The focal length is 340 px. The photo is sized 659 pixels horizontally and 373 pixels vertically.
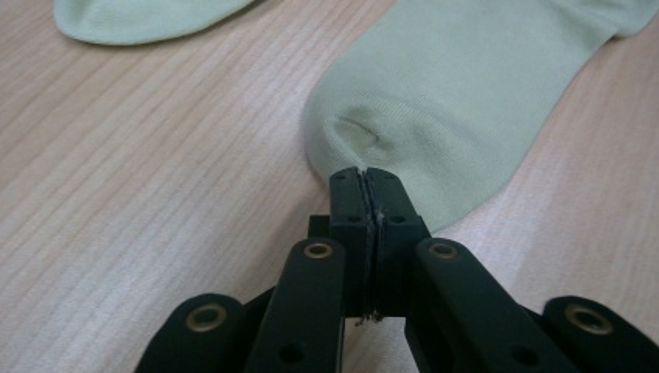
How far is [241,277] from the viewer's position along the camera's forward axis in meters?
0.103

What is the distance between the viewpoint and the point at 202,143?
0.387 feet

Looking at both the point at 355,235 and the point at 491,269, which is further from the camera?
the point at 491,269

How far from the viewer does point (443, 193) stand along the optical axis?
0.104 meters

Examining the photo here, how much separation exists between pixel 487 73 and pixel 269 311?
0.405 feet

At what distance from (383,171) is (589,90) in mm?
103

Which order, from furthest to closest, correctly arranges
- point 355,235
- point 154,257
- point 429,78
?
point 429,78
point 154,257
point 355,235

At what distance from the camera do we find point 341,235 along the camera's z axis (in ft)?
0.250

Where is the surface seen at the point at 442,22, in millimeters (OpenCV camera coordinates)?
(47, -68, 138)

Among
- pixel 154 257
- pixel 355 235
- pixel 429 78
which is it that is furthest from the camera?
pixel 429 78

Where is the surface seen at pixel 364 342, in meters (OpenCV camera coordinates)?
(0.011, 0.046, 0.099)

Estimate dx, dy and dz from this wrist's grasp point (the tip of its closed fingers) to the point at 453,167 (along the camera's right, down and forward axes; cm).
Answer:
(3.2, -1.3, 0.2)

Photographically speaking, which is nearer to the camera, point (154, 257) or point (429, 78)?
point (154, 257)

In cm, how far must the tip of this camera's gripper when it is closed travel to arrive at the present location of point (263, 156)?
3.8

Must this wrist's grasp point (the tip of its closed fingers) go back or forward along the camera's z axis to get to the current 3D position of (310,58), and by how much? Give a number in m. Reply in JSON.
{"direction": "forward", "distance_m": 0.019}

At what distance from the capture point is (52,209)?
0.355 feet

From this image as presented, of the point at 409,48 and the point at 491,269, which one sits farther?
the point at 409,48

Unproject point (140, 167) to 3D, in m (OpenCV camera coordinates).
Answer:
(-0.064, -0.006, 0.114)

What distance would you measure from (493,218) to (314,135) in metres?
0.066

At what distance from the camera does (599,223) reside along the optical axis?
0.377 feet

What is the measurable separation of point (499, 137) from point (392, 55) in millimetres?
50

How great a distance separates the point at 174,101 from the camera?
12.3 cm

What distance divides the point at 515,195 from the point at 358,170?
0.060 meters

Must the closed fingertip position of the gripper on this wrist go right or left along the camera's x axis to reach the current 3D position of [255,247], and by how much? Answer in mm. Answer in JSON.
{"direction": "left", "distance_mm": 34}

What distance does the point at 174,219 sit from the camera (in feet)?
0.357

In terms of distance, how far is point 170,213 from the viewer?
0.109 meters

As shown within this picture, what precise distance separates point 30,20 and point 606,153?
0.228 metres
